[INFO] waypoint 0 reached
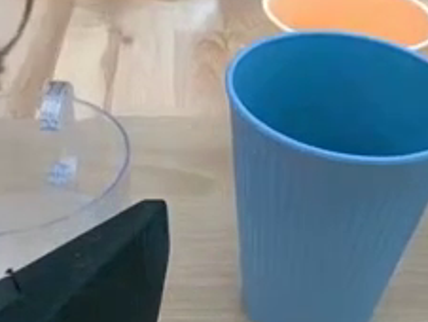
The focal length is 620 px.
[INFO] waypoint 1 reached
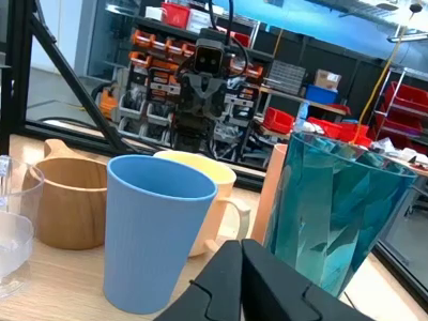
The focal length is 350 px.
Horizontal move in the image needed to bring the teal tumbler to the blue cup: left.
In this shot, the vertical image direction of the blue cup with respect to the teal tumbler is down.
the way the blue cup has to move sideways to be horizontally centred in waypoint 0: left.
